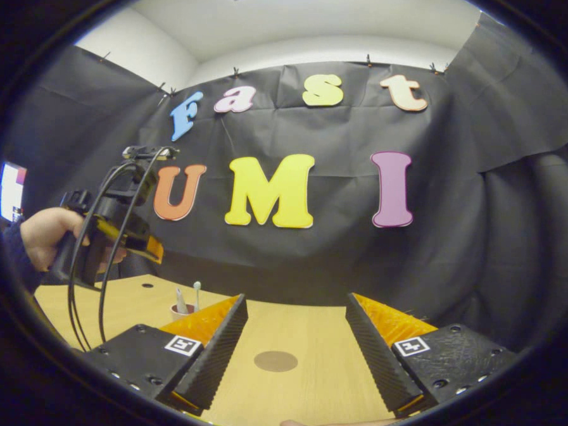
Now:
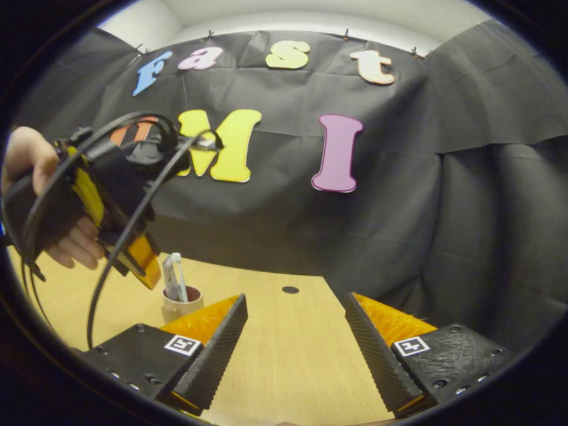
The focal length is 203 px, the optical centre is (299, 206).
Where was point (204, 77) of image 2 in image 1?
[246, 121]
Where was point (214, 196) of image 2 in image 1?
[279, 243]
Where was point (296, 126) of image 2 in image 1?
[349, 167]
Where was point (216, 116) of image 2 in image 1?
[269, 162]
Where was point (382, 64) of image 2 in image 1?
[411, 89]
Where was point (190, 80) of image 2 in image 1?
[231, 124]
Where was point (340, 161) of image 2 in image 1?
[396, 197]
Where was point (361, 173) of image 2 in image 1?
[416, 205]
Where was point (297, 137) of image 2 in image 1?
[352, 178]
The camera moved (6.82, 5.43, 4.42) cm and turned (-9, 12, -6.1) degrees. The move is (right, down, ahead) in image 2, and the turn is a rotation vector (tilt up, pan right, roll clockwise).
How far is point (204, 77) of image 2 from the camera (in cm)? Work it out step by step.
In image 1: (246, 121)
Lens distortion: too large to triangulate
Depth by eye ≈ 69.0 cm
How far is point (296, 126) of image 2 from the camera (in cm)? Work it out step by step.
In image 1: (349, 167)
Lens distortion: too large to triangulate
Depth by eye ≈ 66.9 cm
